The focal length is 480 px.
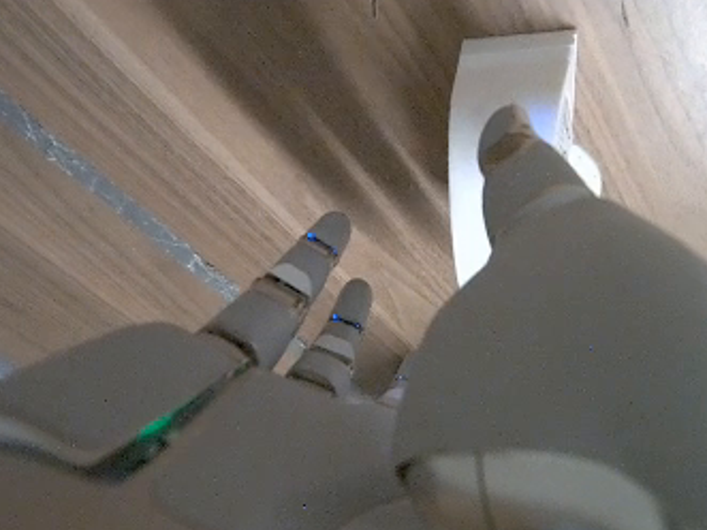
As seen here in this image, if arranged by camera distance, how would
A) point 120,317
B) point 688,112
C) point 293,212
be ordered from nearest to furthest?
point 688,112
point 293,212
point 120,317

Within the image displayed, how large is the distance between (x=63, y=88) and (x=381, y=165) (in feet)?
0.53

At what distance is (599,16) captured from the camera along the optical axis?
18.3 cm

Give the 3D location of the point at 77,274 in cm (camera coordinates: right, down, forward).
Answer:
(-18.6, 0.8, 36.0)

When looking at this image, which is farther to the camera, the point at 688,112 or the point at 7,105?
the point at 7,105

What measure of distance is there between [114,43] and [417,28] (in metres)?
0.14

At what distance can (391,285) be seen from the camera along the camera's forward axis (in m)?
0.30

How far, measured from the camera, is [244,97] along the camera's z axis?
0.24 m

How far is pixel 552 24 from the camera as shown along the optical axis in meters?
0.19

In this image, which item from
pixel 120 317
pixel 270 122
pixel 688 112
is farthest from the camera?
pixel 120 317

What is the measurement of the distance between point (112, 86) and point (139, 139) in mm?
26

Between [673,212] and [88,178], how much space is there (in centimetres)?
32.0

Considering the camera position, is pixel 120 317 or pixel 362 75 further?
pixel 120 317

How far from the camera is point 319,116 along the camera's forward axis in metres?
0.24

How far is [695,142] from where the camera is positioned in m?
0.20

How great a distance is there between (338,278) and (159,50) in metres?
0.14

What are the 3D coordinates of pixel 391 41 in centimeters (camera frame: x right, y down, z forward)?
(1.8, -8.7, 21.1)

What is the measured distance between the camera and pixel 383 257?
0.29m

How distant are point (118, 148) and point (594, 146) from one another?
24.6 centimetres

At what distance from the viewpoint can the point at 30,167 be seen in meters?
0.31

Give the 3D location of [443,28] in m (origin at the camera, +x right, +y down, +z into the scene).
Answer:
(0.039, -0.090, 0.202)

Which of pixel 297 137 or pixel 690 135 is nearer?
pixel 690 135

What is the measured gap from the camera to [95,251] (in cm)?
34.1
